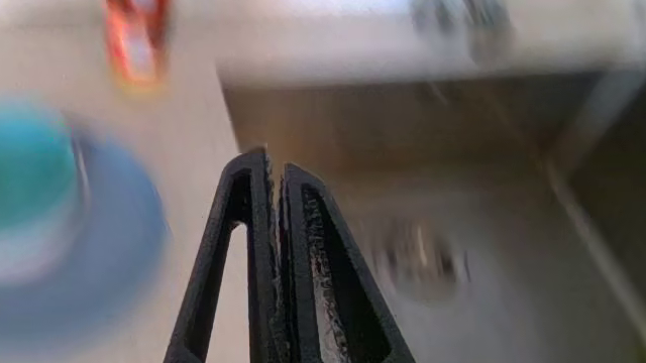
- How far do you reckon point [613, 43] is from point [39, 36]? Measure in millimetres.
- approximately 634 mm
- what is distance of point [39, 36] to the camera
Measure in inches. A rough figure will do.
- approximately 24 in
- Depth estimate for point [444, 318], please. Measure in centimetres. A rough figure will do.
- approximately 77 cm
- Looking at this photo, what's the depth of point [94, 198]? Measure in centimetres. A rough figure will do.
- approximately 50 cm
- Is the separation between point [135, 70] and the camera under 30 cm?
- no
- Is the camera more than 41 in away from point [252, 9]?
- no
